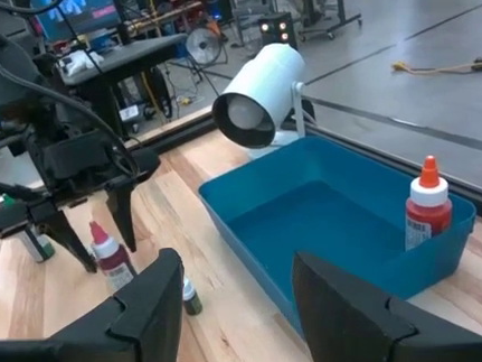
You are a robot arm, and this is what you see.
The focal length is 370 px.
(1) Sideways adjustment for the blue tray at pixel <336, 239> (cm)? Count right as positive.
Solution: 14.5
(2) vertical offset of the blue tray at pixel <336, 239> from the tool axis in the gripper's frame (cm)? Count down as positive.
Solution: 13.8
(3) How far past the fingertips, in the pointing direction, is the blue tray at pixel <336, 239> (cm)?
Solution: 29.0
